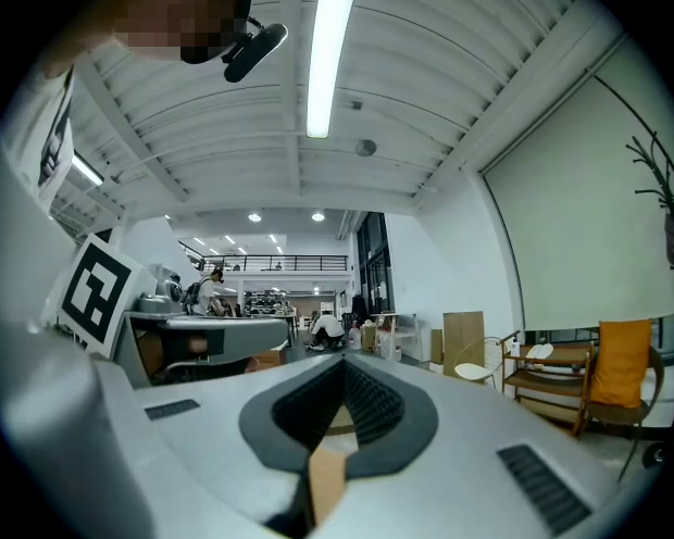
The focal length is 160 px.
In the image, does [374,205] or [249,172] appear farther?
[374,205]

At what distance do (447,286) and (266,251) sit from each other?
497.6 cm

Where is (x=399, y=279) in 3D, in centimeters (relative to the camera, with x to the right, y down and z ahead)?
(128.6, 21.2, 325.1)

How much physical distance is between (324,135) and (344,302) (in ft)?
15.619

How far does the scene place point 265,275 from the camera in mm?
4967

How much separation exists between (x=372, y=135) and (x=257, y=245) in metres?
4.730

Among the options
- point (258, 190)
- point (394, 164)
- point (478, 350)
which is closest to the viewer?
point (478, 350)

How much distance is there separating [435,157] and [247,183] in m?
2.634

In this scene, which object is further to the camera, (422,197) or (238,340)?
(422,197)

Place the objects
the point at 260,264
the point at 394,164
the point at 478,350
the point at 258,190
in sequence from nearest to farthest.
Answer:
the point at 478,350
the point at 394,164
the point at 258,190
the point at 260,264

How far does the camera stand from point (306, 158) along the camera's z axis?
180.5cm

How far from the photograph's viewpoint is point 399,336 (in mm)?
2148

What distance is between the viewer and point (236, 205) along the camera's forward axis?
226.8 cm

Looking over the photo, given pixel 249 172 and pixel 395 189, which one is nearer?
pixel 249 172

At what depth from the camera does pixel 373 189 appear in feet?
7.907

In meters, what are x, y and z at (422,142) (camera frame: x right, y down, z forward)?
(0.988, -1.497, 1.523)

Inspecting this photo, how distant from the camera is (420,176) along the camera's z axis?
6.809ft

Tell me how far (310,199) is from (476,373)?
2.803 meters

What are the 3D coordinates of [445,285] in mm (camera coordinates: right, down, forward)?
(1467, 211, 1984)

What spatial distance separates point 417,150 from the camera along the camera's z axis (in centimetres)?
164.2

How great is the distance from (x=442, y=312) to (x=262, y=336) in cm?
246.9

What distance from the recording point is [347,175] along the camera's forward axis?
212.2 cm

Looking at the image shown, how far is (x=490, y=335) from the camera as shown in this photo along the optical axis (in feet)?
4.050
